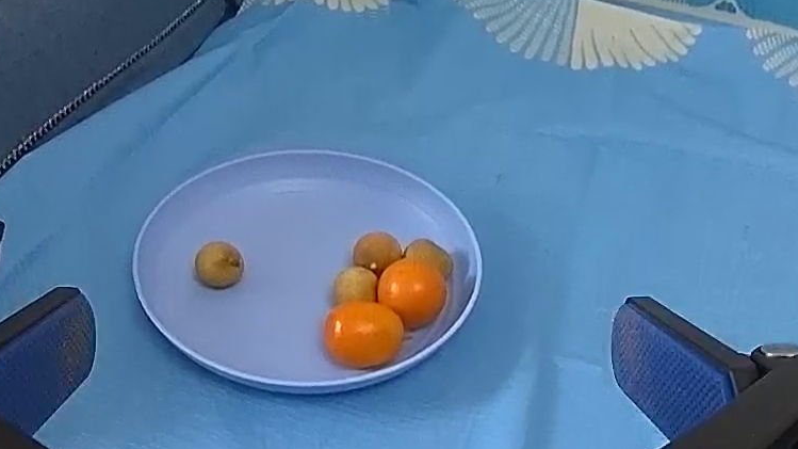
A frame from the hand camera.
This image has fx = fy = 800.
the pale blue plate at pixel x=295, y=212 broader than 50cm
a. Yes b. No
b. No
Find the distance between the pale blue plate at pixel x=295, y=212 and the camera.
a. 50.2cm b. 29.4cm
a. 50.2cm
